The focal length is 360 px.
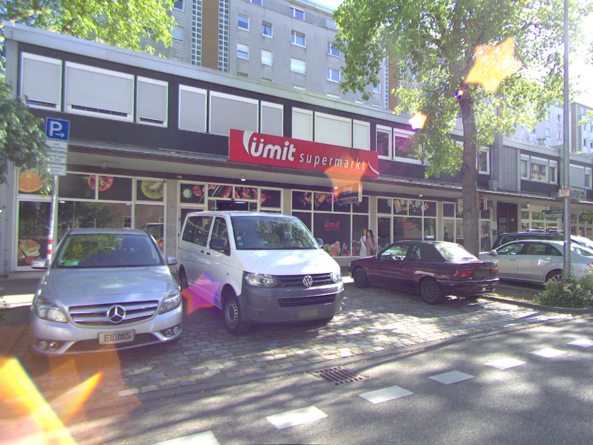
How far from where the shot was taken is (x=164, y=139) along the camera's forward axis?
12736mm

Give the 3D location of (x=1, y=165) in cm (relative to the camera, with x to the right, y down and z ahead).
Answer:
(-475, -88, 582)

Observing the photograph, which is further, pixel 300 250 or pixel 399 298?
pixel 399 298

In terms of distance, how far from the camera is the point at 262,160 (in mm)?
12258

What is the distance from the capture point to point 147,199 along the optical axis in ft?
40.8

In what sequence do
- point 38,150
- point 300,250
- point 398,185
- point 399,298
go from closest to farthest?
point 300,250 < point 38,150 < point 399,298 < point 398,185

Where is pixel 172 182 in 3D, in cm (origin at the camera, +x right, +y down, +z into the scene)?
(-437, -135, 1285)

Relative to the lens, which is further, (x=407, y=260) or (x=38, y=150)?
(x=407, y=260)

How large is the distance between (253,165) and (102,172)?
4857 millimetres

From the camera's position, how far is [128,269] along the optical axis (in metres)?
5.18

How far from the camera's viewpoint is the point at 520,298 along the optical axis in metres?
9.34

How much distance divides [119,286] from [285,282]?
228 cm

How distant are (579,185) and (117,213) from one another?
28.1 metres

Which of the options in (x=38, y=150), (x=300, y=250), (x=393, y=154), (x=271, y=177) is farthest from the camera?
(x=393, y=154)

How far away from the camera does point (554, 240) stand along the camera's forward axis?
11.0 meters

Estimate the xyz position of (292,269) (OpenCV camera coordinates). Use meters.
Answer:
(-0.06, 0.68, 5.53)

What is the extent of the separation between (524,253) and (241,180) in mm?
9572

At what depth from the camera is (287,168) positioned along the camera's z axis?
12.6 metres

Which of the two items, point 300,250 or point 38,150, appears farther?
point 38,150

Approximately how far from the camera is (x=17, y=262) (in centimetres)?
1064

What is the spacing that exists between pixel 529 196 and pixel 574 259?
37.7ft

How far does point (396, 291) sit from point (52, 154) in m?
8.84

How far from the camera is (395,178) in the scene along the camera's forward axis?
18055mm
